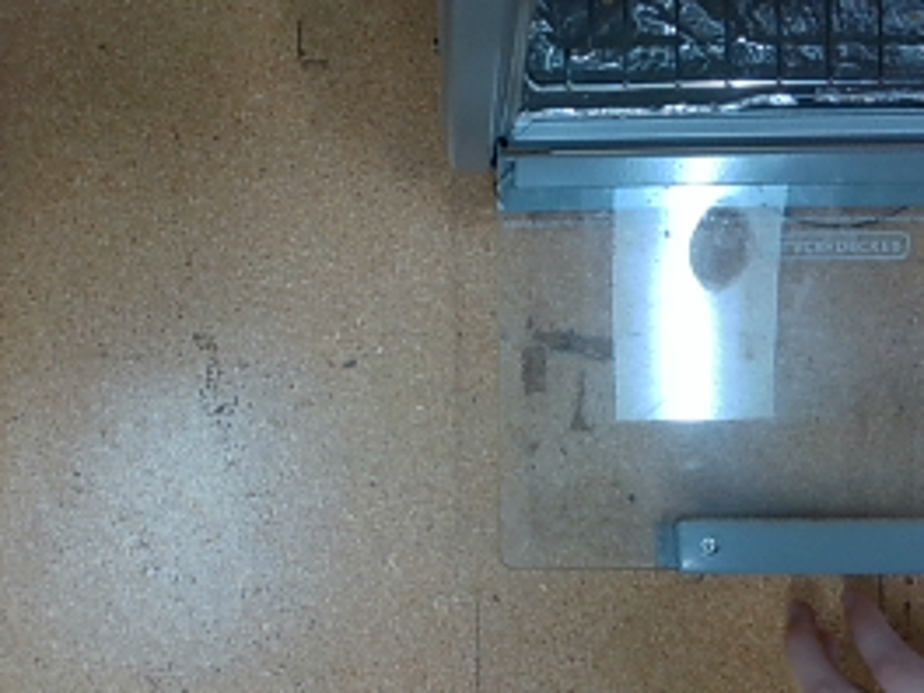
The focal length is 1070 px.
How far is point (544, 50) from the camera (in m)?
0.440
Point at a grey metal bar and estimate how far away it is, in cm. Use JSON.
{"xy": [701, 547], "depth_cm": 45.7}
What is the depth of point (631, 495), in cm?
51.6
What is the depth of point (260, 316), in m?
0.519
